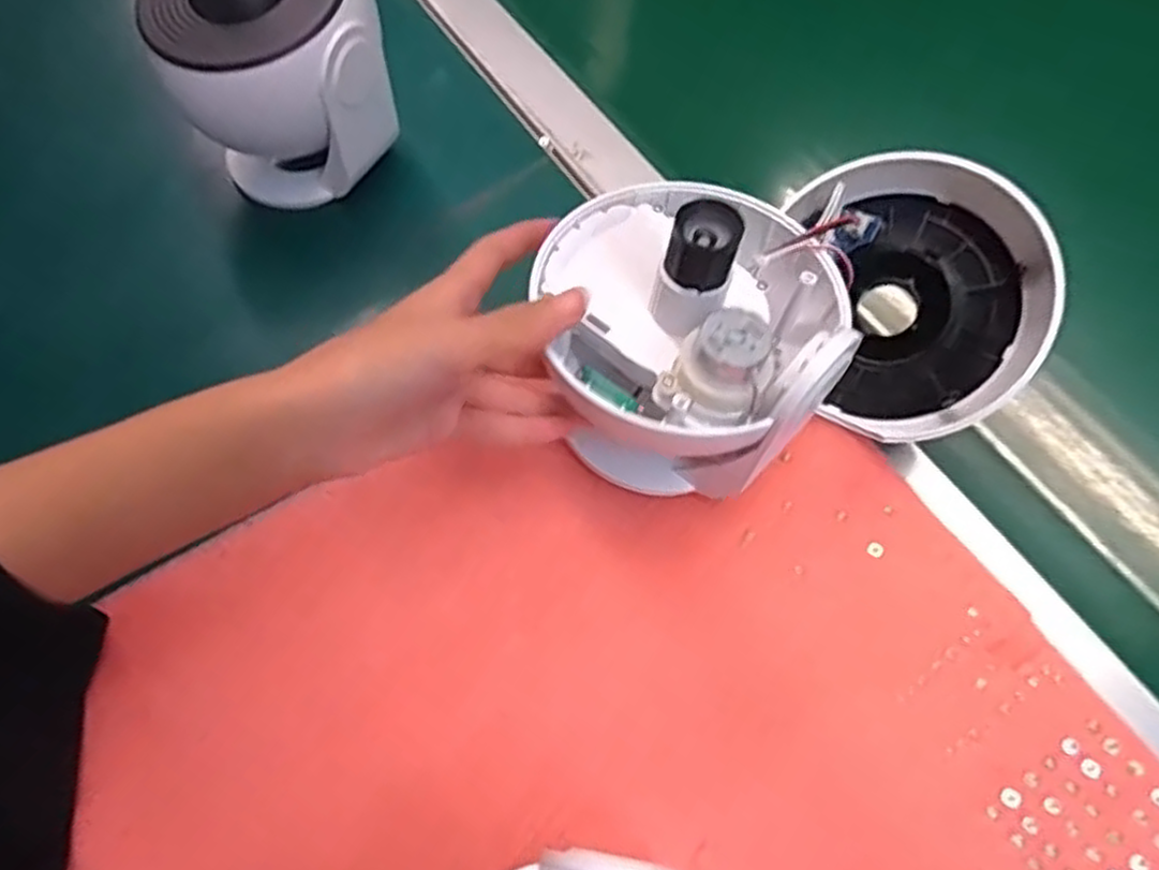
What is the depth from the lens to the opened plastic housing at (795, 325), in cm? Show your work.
Edge pixels: (552, 375), (1055, 238)
Physical size across the line of sight ≈ 21.1 cm
Apparent size = sqrt((1055 - 552)^2 + (375 - 238)^2) = 521 px
Focal length ≈ 790 px
Distance = focal length * physical size / apparent size = 790 * 21.1 / 521 = 32.0 cm
